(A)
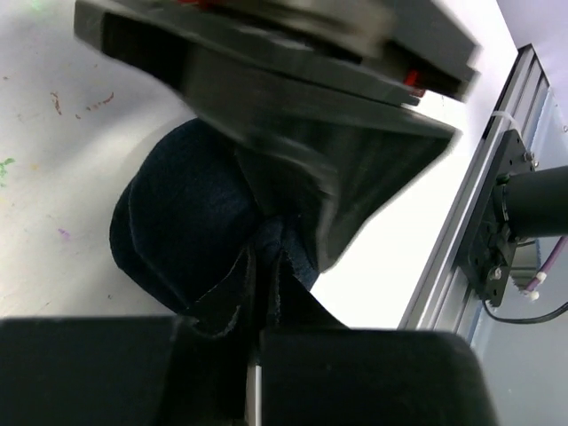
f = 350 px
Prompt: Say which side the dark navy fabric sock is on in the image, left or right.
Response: left

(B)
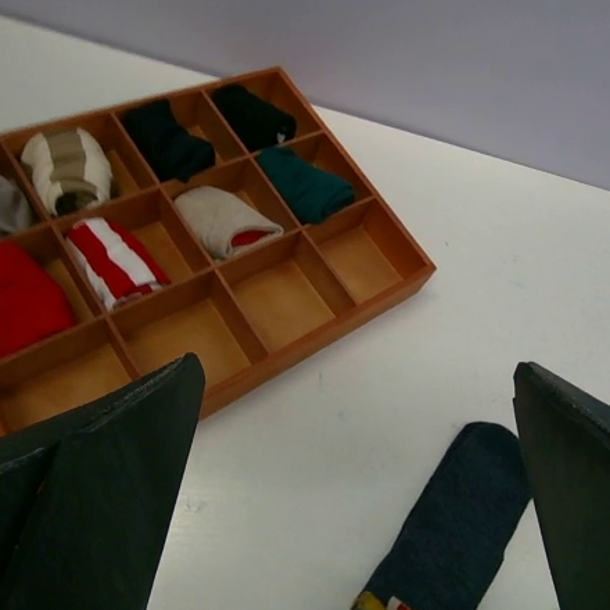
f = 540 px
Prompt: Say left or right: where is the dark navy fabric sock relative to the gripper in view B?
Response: right

